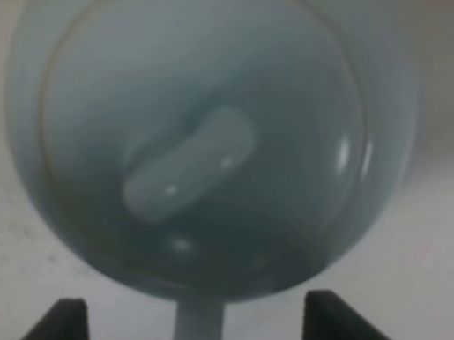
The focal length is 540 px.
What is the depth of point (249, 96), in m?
0.145
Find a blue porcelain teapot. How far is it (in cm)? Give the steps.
Pixel: (207, 139)
Endpoints: (24, 182), (396, 182)
Span in pixels = 396 − 24 = 372 px
True span ≈ 10.9 cm
Depth = focal length × true span / span in pixels = 540 × 10.9 / 372 = 15.8 cm
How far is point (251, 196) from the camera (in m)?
0.156
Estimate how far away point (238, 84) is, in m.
0.144
